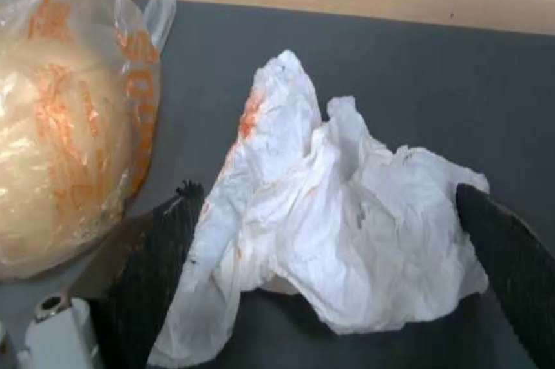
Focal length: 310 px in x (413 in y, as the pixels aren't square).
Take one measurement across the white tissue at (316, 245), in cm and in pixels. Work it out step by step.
Actual span ≈ 9.7 cm
Opposite edges: (205, 201), (457, 301)
Span in the image = √((457 − 205)² + (301 − 201)²) = 271 px
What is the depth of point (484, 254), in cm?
10.5
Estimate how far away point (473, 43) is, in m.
0.203
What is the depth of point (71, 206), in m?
0.105
